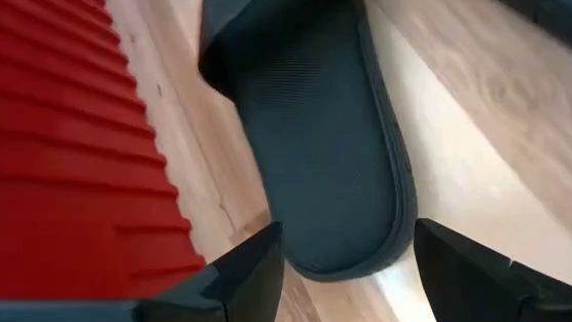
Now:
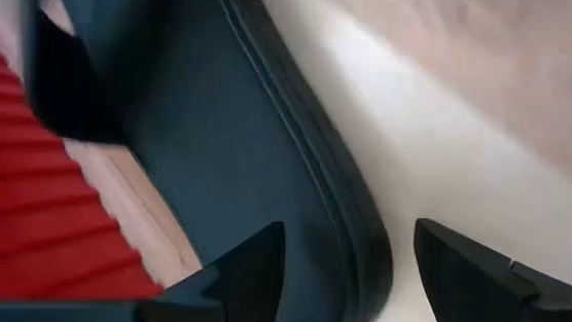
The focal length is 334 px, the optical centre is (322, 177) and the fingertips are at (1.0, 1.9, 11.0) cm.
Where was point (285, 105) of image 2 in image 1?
[381, 107]
